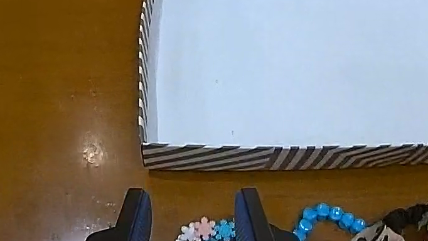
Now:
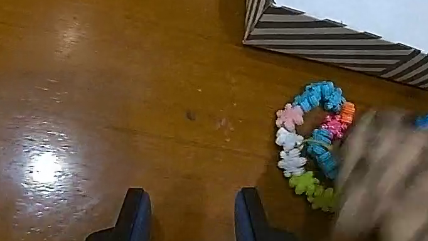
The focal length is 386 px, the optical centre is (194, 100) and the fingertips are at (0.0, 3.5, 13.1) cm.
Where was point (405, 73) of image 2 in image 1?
[286, 164]
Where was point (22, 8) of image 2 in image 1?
out of view
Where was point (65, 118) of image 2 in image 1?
out of view
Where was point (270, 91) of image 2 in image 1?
[175, 203]
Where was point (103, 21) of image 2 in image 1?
[52, 169]
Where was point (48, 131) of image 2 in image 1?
out of view
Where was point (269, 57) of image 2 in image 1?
[170, 175]
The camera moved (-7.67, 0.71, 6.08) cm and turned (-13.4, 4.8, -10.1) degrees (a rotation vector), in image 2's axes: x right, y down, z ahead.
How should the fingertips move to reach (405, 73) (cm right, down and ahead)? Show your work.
Same point in image 1: (286, 164)
Lens distortion: too large to triangulate
Estimated depth ≈ 18.6 cm
Right of the camera ≈ 11.4 cm
Down from the camera ≈ -1.5 cm
Offset = (right, down, depth) - fingertips = (11.4, -1.5, 18.6) - (0.0, 3.5, 13.1) = (11.4, -5.0, 5.5) cm
Between the fingers? no
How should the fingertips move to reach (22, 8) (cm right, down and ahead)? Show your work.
Same point in image 1: out of view, so can't triangulate
Estimated depth ≈ 17.1 cm
Right of the camera ≈ -8.4 cm
Down from the camera ≈ -4.5 cm
Offset = (right, down, depth) - fingertips = (-8.4, -4.5, 17.1) - (0.0, 3.5, 13.1) = (-8.4, -8.0, 4.0) cm
Between the fingers? no
